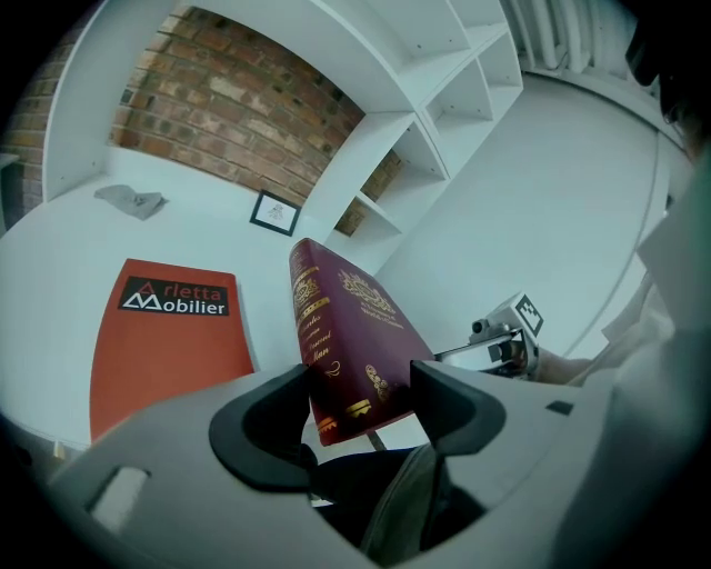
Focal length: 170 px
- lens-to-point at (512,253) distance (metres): 0.589
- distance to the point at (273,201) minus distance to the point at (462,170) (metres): -0.280
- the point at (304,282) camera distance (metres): 0.142
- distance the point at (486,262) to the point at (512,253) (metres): 0.129
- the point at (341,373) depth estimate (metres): 0.099
